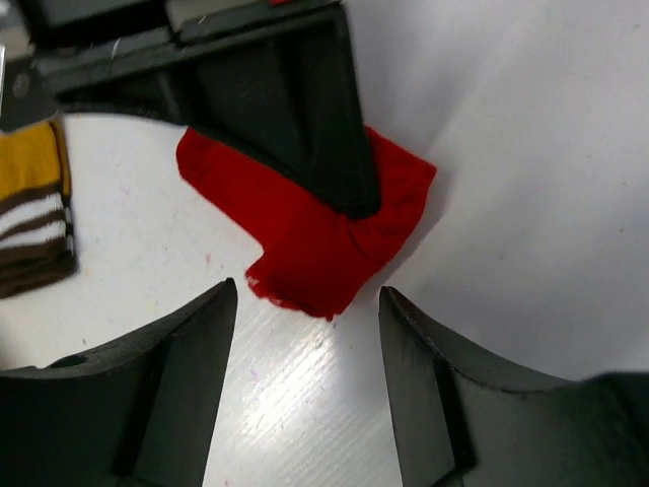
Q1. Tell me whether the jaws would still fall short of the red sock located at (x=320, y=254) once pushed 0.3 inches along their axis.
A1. Yes

